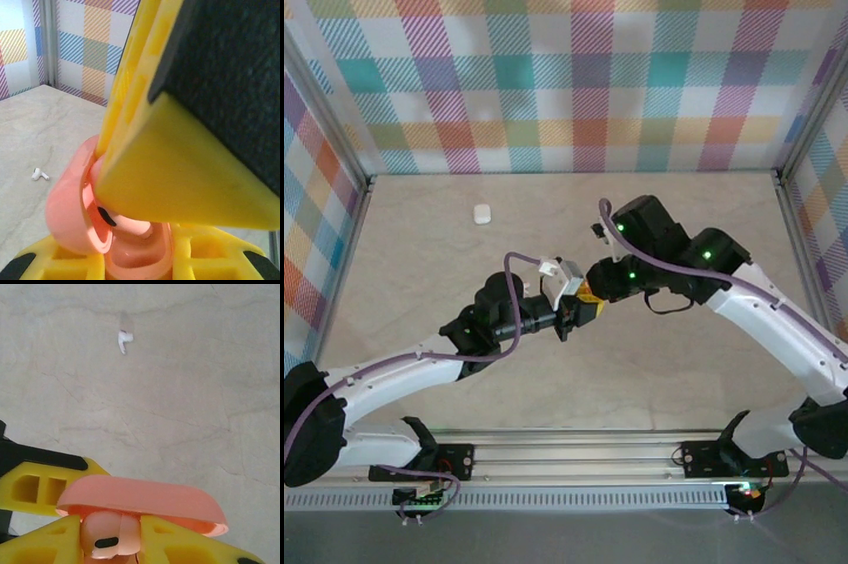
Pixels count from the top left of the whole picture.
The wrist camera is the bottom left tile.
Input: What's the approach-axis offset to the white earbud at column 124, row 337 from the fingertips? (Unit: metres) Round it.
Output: approximately 0.34m
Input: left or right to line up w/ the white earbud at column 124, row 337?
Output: right
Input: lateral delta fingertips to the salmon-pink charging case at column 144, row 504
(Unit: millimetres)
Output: 11mm to the right
